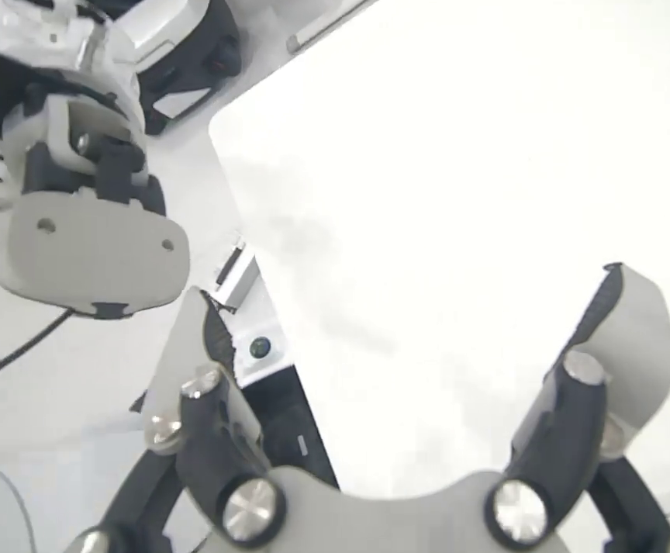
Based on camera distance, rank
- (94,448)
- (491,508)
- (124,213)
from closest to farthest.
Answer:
(491,508) < (124,213) < (94,448)

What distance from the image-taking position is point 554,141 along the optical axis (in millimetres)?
328

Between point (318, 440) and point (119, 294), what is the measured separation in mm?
734

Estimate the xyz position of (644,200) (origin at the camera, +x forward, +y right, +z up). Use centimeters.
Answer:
(27.7, 29.2, 7.2)

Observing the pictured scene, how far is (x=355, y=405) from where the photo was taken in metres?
0.351

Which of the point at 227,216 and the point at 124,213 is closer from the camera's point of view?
the point at 124,213

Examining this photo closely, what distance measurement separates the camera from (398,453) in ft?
1.053

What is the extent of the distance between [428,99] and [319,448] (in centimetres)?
71.8

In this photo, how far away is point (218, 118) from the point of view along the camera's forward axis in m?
0.560

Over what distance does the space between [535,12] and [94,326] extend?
5.861ft

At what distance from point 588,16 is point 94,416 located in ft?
5.949

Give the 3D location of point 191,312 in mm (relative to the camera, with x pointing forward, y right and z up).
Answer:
(110, -39, -10)

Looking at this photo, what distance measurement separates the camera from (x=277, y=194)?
0.468m

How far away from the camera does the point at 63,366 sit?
5.338ft

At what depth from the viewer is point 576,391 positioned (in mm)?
61

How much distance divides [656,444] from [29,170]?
0.420 metres

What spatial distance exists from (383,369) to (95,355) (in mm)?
1564

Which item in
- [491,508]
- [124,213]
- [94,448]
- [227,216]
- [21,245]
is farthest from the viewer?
[227,216]

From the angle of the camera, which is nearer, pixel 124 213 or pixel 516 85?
pixel 124 213

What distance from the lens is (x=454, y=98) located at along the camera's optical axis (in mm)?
393

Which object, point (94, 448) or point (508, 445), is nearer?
point (508, 445)

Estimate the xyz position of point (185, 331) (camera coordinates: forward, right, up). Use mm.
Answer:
(105, -39, -15)

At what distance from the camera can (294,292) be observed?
417 mm
